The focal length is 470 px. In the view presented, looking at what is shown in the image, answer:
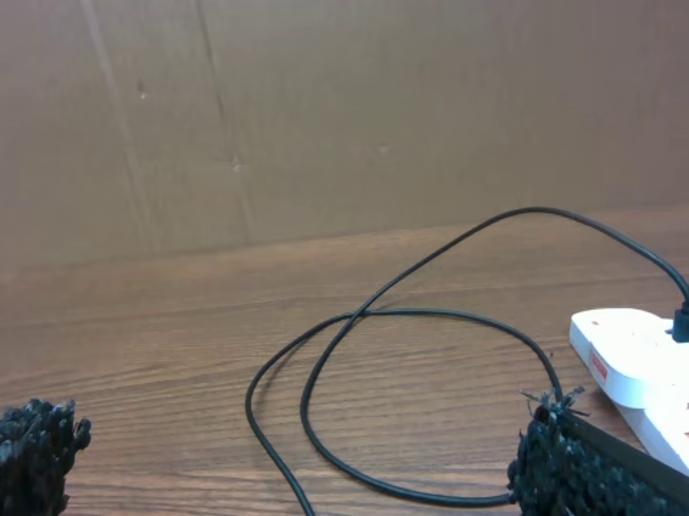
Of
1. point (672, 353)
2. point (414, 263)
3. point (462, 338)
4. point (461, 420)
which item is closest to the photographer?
point (672, 353)

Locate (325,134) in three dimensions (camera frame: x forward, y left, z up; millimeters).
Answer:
(585, 25, 156)

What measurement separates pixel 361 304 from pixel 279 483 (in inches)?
8.37

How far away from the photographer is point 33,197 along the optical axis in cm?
63.2

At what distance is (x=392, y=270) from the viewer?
533mm

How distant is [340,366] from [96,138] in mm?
460

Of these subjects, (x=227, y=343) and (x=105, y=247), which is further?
(x=105, y=247)

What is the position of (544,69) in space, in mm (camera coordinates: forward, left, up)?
(545, -225, 214)

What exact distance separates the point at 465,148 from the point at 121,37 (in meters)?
0.443

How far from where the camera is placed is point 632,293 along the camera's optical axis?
0.440 meters

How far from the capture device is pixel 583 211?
613 millimetres

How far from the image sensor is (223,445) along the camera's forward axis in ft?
1.084

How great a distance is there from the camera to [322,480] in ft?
0.971

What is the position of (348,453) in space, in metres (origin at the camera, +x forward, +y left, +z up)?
(0.312, -0.002, -0.131)

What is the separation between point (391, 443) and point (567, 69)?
0.463m

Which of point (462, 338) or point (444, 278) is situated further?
point (444, 278)

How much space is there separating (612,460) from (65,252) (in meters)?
0.754

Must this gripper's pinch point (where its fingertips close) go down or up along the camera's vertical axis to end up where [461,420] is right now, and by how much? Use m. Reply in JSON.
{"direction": "down", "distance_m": 0.077}

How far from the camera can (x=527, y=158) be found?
591mm

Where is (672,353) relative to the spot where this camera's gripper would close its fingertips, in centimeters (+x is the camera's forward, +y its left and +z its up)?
(19.0, -19.7, -2.1)

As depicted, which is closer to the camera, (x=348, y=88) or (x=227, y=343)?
(x=227, y=343)

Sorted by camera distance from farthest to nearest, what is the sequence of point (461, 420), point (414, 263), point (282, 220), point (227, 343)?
point (282, 220), point (414, 263), point (227, 343), point (461, 420)

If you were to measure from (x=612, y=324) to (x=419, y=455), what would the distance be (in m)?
0.171

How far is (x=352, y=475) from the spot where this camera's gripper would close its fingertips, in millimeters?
227

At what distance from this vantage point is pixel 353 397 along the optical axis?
35.9 centimetres

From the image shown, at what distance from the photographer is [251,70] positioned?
21.86 inches

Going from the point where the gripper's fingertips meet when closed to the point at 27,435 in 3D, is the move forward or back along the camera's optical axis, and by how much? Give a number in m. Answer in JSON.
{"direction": "back", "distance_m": 0.021}
